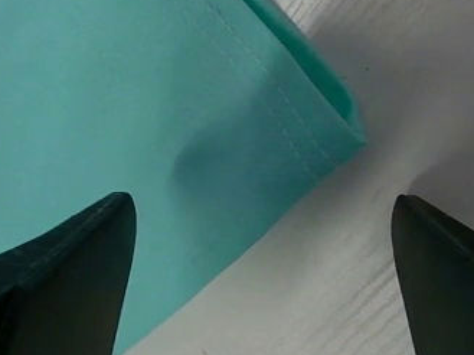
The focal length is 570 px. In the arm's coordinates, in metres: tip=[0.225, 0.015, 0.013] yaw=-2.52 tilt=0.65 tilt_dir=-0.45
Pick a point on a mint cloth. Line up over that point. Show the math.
Mint cloth: at (33, 45)
Spot straight below the gripper: (269, 179)
Gap right in the picture ≈ -0.078 m
Gap up in the picture ≈ 0.034 m
Picture right, in the arm's axes = (cos(yaw), sin(yaw)) = (cos(-2.52), sin(-2.52)) = (-0.813, -0.582)
Picture up, in the arm's axes = (-sin(yaw), cos(yaw)) = (0.582, -0.813)
Move = gap right · picture right + gap up · picture up = -0.078 · (-0.813, -0.582) + 0.034 · (0.582, -0.813) = (0.083, 0.018) m
Goal = tip + move = (0.225, 0.015) + (0.083, 0.018) = (0.308, 0.033) m
Distance to move = √(0.083² + 0.018²) = 0.085 m
Lined up to begin with (within 0.02 m)? 0.085 ≥ 0.02, so no
